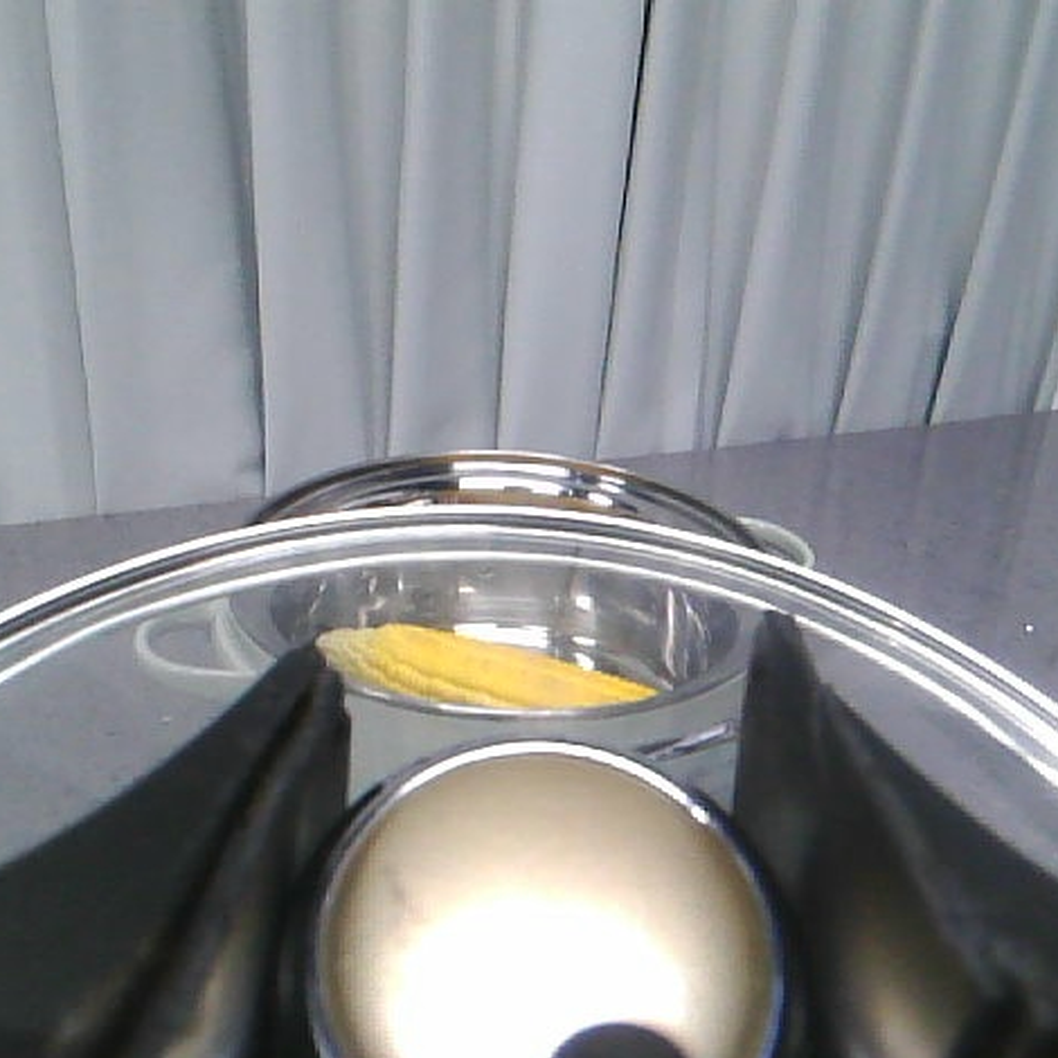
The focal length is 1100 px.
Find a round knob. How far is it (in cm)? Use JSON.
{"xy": [545, 924], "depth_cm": 9.3}
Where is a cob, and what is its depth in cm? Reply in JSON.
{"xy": [487, 667], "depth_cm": 49.5}
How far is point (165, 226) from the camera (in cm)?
72.2
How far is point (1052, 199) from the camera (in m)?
1.07
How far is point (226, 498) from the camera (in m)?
0.82
